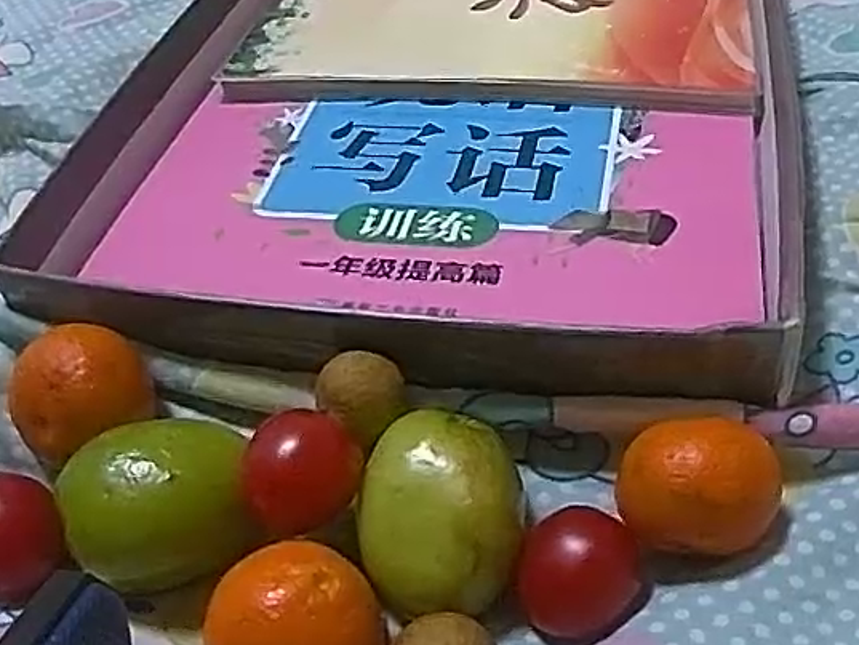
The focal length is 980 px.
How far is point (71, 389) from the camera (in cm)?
22.8
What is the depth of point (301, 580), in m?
0.197
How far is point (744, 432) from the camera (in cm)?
22.0
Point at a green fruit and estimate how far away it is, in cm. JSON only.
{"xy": [442, 512], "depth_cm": 21.2}
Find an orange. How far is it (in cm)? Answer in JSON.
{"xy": [291, 613], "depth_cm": 19.3}
